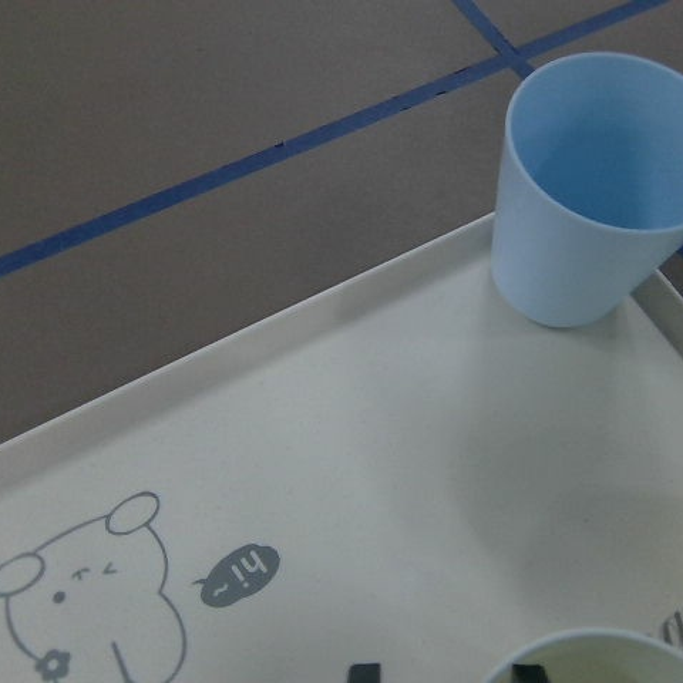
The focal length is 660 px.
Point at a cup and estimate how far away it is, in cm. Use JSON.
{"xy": [619, 155], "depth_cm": 25.4}
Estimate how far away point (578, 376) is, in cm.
26.9
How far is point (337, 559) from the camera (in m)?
0.233
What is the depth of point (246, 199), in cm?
30.0
